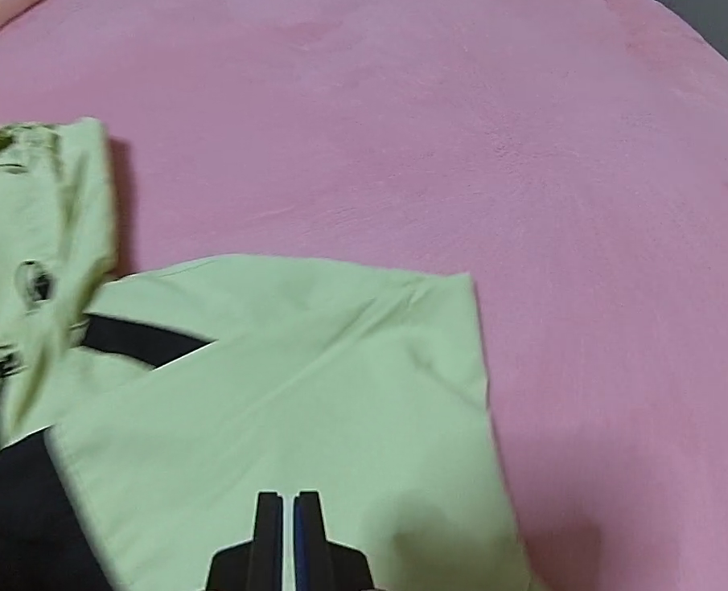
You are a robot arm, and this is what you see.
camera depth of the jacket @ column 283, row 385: 244 millimetres.
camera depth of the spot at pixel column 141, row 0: 552 millimetres.
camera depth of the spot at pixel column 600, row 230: 276 millimetres.
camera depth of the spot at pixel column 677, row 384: 223 millimetres.
